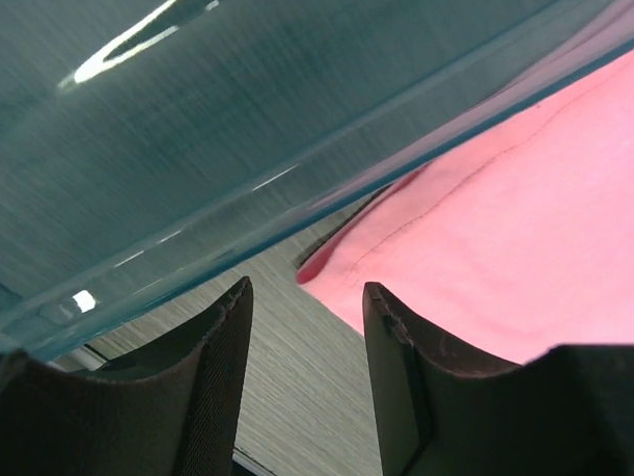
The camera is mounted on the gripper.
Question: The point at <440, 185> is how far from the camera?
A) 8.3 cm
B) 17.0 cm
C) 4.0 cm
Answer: B)

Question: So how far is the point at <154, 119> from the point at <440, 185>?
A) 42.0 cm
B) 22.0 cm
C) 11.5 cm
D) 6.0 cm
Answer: C)

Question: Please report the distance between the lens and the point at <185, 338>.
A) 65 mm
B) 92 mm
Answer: B)

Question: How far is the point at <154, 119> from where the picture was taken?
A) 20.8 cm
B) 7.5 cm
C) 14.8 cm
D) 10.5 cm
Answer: C)

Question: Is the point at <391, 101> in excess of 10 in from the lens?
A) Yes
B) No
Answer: B)

